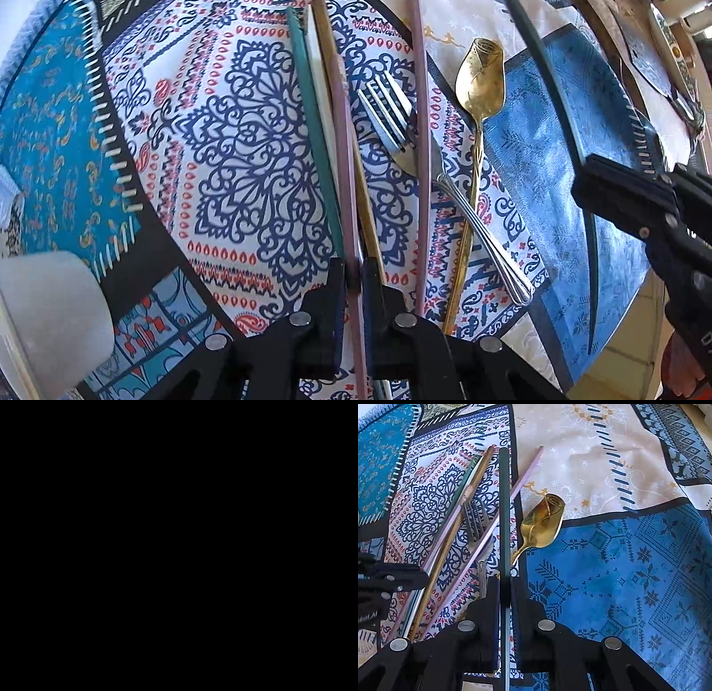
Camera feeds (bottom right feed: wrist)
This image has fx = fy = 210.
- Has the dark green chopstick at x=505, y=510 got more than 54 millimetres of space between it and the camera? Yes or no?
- Yes.
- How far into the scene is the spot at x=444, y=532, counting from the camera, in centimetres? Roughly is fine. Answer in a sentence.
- From the lens, the spot at x=444, y=532 is about 20 centimetres away.
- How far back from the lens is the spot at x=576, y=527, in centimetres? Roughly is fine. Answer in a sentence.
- The depth of the spot at x=576, y=527 is 18 centimetres.
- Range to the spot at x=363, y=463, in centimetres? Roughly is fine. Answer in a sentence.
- The camera sees the spot at x=363, y=463 at a depth of 28 centimetres.
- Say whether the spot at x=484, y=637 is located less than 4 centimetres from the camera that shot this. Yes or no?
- No.
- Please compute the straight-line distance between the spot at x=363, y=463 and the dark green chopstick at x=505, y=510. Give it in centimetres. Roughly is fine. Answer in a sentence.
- The straight-line distance between the spot at x=363, y=463 and the dark green chopstick at x=505, y=510 is 36 centimetres.
